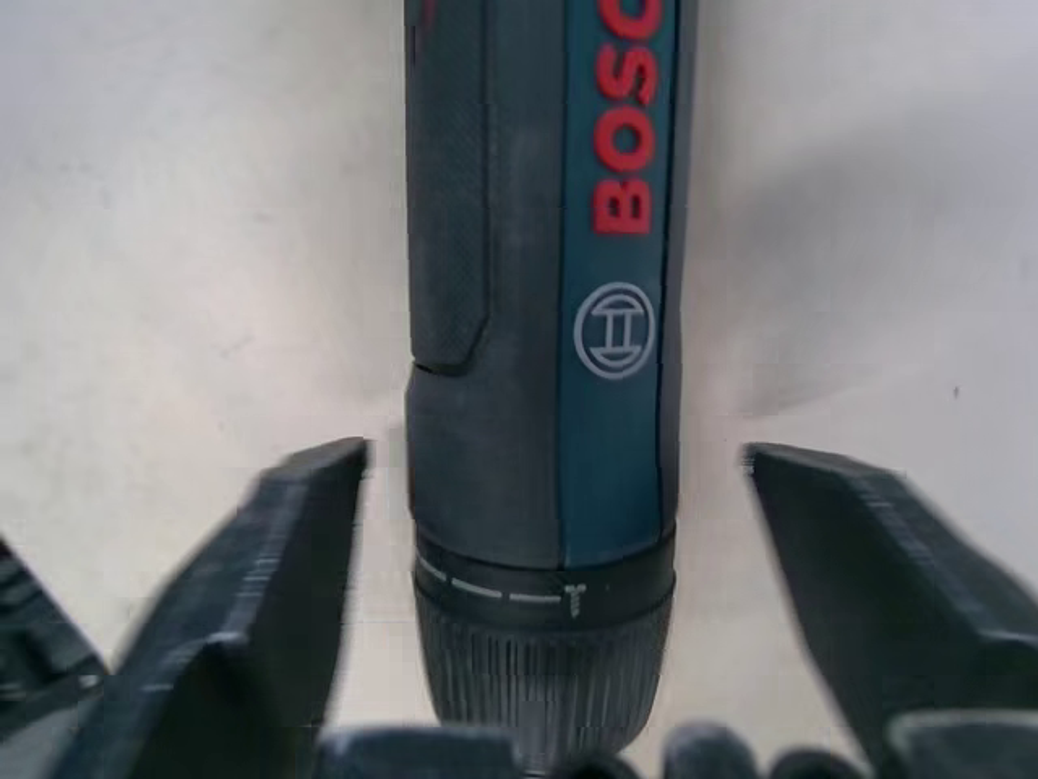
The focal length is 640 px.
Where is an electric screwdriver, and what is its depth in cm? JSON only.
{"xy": [549, 106], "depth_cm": 7.2}
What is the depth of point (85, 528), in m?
0.117
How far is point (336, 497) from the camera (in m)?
0.091
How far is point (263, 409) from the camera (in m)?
0.111
